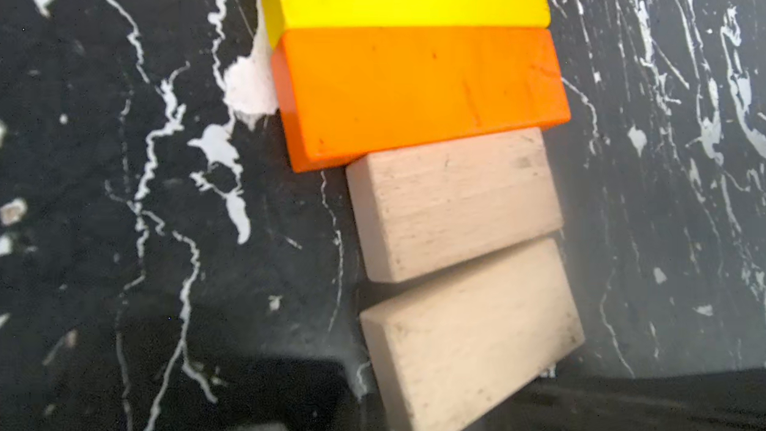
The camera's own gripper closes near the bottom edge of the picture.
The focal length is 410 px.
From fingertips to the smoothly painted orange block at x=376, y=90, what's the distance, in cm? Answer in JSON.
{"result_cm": 7.1}
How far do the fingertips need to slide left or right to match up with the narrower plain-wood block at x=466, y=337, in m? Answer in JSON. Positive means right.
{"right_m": 0.024}
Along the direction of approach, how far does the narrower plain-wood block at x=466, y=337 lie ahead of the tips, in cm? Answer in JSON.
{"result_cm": 0.9}
